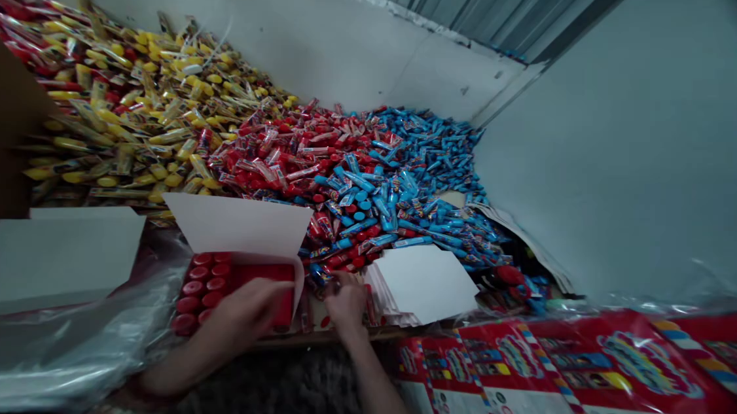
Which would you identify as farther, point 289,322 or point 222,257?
point 289,322

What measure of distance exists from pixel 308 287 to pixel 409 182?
51.7 cm

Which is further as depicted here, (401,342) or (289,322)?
(401,342)

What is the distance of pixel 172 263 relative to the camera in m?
0.36

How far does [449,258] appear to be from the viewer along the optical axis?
554 millimetres

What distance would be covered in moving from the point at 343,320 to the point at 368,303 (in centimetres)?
14.3

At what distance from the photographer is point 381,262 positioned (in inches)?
18.76

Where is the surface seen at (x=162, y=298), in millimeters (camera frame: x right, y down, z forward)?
(-362, 212, 318)

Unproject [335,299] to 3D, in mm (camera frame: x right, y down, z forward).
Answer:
(-61, 215, 351)

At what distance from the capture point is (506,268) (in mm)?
515

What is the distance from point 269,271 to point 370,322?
0.26 m

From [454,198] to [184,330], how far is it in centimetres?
107.1

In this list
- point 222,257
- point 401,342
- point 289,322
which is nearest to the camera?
point 222,257

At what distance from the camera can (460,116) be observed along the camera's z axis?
4.092ft

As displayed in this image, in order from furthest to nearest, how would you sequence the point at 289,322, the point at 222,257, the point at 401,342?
the point at 401,342, the point at 289,322, the point at 222,257

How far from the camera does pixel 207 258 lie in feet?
1.07

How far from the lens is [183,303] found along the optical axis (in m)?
0.27

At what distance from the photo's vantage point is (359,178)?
55.1 cm

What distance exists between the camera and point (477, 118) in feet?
4.09

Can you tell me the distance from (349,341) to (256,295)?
194 millimetres

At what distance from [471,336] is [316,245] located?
0.36m

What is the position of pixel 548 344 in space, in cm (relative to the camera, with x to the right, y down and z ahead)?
(20.1, 20.7, 25.1)

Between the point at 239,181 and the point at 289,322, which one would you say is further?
the point at 239,181
